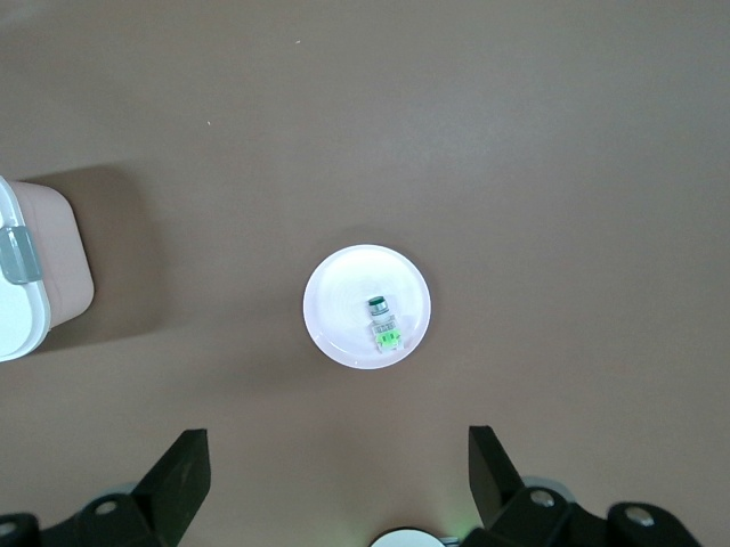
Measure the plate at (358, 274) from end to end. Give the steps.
True size ≈ 18.4 cm
Edges: (303, 307), (430, 307)
Apparent size = 430 - 303 = 127 px
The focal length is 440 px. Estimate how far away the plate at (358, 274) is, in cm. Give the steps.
Depth = focal length * true size / apparent size = 440 * 18.4 / 127 = 63.7 cm
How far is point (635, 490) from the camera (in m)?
0.690
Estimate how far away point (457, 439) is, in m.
0.685
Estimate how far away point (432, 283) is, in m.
0.647
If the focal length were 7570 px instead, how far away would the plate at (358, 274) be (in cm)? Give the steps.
Depth = focal length * true size / apparent size = 7570 * 18.4 / 127 = 1096.8 cm
